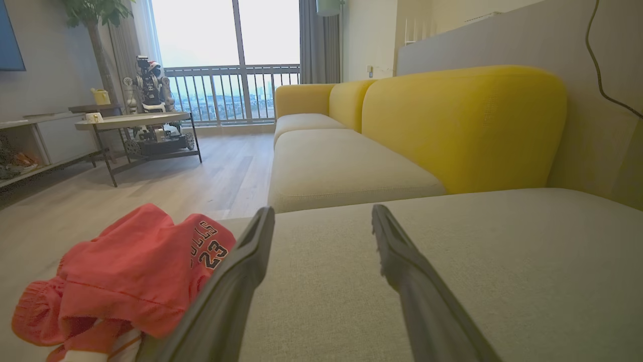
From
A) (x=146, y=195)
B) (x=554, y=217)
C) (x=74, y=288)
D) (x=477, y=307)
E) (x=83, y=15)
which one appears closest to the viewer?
(x=74, y=288)

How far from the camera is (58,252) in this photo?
1.048m

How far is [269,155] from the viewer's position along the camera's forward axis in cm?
252.5

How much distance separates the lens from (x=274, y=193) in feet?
2.510

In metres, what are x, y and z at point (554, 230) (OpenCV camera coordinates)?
(0.406, 0.067, 0.413)

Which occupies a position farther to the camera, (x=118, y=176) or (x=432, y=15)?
(x=118, y=176)

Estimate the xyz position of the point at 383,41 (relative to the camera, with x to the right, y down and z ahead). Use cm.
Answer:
(51.1, -124.7, 202.1)

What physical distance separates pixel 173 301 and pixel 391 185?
644 mm

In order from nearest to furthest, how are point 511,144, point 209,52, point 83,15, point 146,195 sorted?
point 511,144, point 146,195, point 83,15, point 209,52

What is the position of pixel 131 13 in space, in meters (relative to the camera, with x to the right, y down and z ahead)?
(-2.453, -2.300, 3.006)

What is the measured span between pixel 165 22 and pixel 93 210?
3.279 meters

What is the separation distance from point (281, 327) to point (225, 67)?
13.749 ft

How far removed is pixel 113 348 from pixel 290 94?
2968mm

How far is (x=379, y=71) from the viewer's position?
2.150 metres

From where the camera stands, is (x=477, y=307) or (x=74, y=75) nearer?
(x=477, y=307)

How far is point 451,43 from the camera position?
1238 mm

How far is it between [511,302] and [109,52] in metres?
4.284

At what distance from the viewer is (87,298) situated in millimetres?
196

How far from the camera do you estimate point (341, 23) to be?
3.269 m

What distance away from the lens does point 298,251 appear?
0.389 m

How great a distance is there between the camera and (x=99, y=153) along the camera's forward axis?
7.717 ft

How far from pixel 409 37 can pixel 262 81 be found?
2619mm

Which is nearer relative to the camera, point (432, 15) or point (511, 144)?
point (511, 144)
